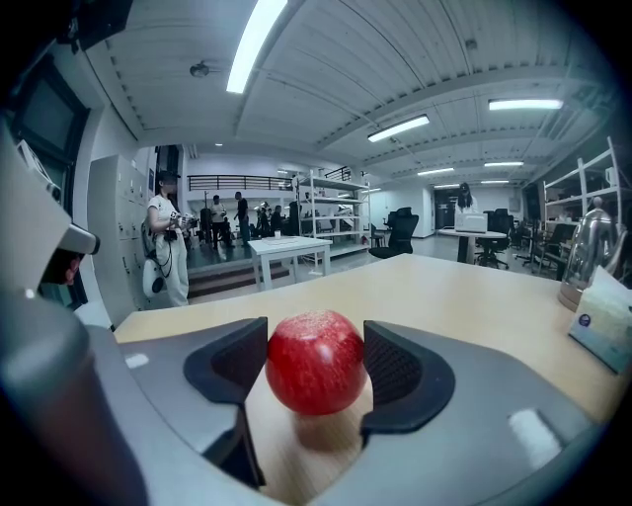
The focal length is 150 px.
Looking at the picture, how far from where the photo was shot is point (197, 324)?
0.223 m

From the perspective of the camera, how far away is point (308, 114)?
2.113 meters

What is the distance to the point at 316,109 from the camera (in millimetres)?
1988

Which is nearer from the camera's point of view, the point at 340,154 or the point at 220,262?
the point at 220,262

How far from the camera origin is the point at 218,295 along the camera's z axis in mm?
1865

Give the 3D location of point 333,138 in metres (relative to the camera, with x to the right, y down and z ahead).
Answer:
(0.375, -2.383, 2.830)

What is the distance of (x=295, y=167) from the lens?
23.184 feet

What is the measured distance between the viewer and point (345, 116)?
86.02 inches

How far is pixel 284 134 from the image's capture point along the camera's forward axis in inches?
107.16

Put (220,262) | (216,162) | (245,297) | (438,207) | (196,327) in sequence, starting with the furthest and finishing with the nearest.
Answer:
(216,162) → (438,207) → (220,262) → (245,297) → (196,327)

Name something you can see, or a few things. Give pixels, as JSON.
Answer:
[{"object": "apple", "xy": [314, 361]}]

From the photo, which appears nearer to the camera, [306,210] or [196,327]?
[196,327]

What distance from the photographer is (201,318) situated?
0.240 metres

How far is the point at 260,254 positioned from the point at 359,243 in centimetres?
384.9

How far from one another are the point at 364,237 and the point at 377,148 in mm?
2543

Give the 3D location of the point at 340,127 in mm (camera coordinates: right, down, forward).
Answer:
(496, -2473, 2575)

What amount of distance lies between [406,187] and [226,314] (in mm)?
6206

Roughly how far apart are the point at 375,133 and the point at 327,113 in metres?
0.948
